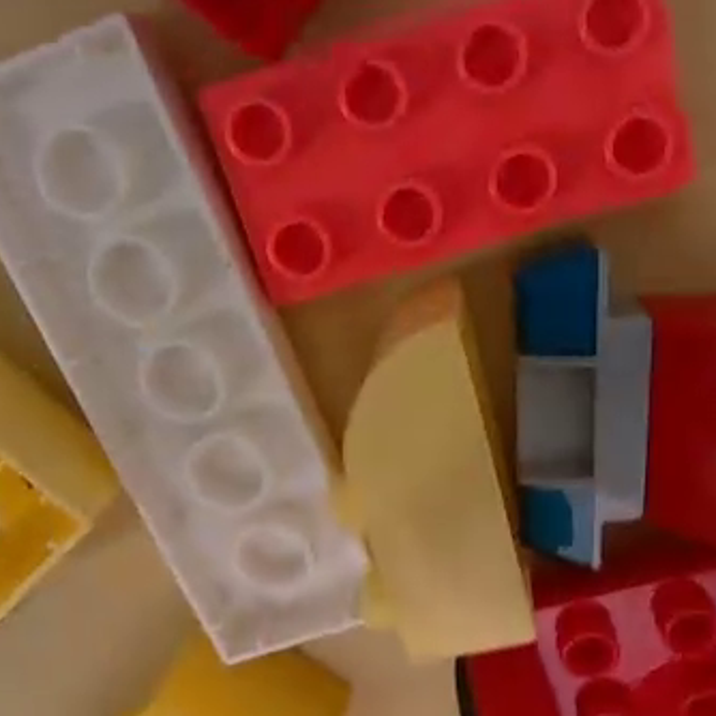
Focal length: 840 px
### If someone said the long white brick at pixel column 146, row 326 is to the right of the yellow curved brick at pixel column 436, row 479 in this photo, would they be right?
no

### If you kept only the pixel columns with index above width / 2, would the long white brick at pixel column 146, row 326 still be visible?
no

